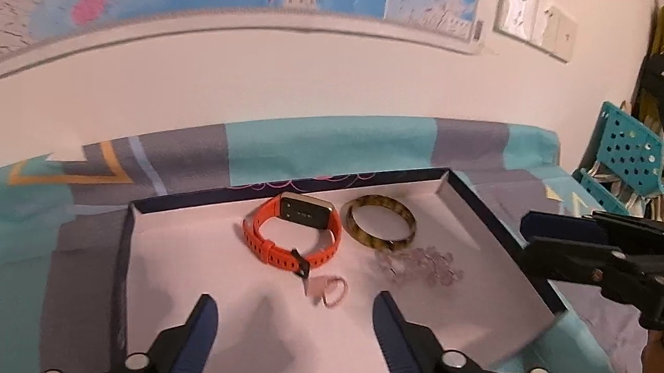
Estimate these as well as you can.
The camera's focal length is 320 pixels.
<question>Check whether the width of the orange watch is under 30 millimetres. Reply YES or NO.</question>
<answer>NO.</answer>
